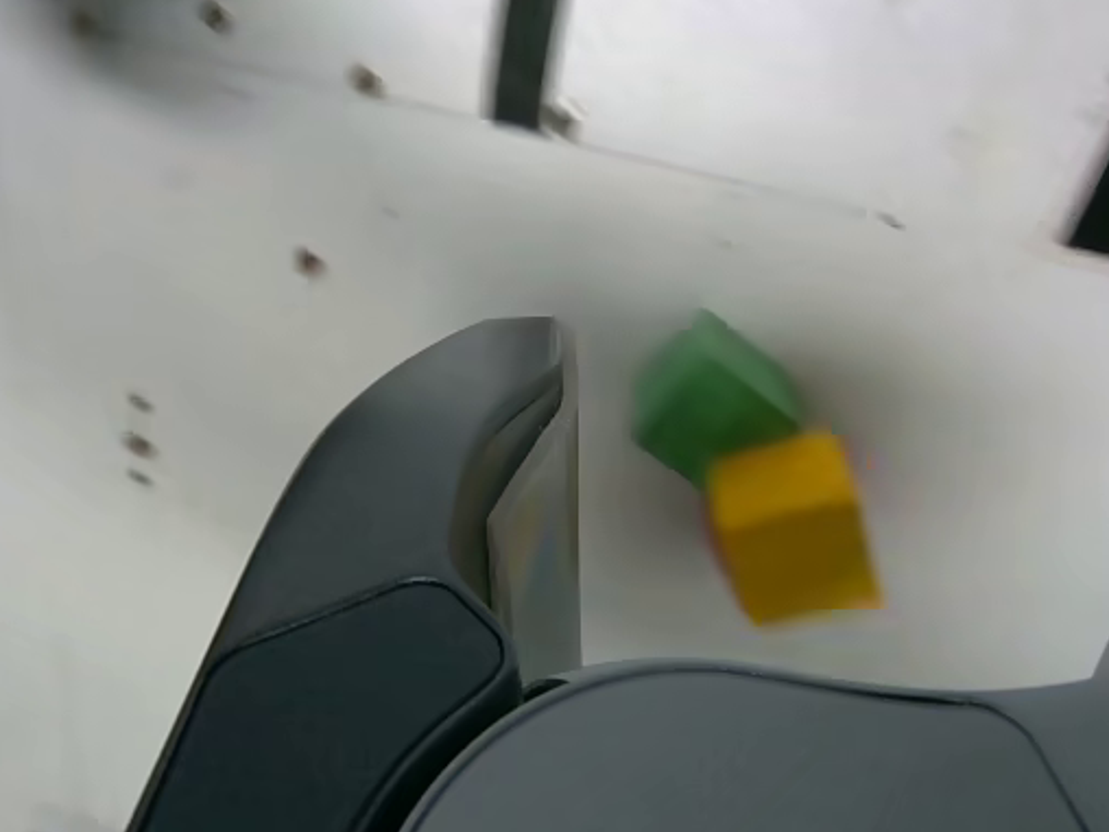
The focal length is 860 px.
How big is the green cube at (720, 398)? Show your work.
True size ≈ 5.1 cm
Endpoints: (667, 465), (759, 349)
Size in the image = √((759 - 667)² + (465 - 349)²) = 148 px
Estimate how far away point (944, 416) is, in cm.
30.2
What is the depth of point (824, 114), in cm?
25.9
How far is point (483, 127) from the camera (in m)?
0.271
